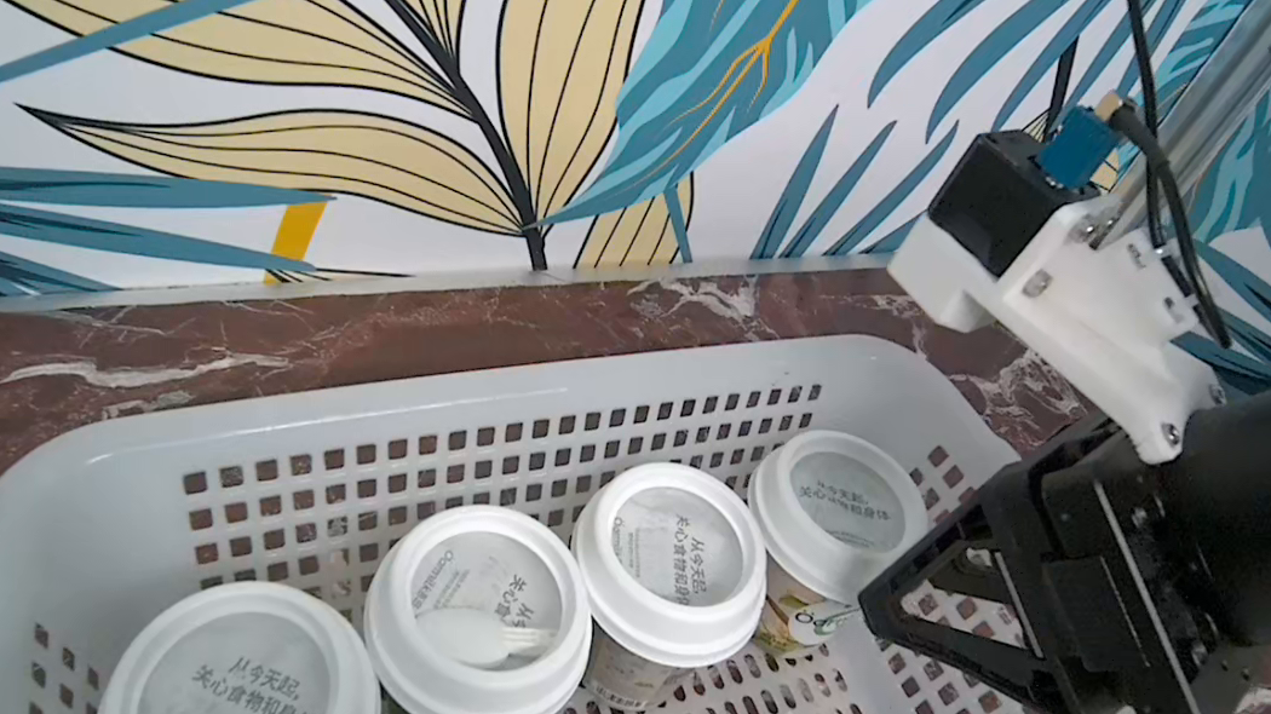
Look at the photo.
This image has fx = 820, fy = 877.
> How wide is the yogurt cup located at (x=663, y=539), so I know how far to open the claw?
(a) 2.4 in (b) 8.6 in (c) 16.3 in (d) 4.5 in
(a) 2.4 in
